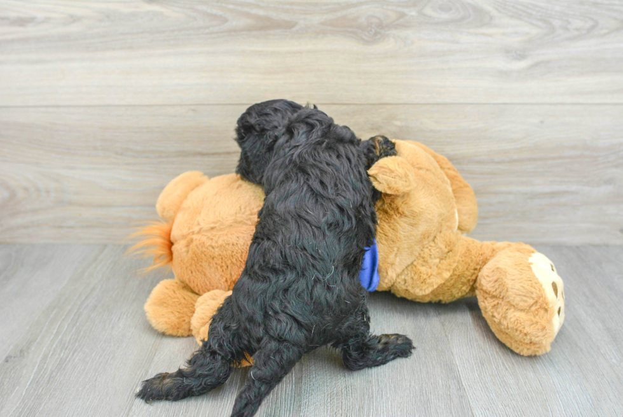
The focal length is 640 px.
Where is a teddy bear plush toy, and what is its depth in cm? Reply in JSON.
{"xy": [403, 251], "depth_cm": 79.5}
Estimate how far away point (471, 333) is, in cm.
81.7
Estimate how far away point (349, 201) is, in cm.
70.0
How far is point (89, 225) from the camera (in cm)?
104.1
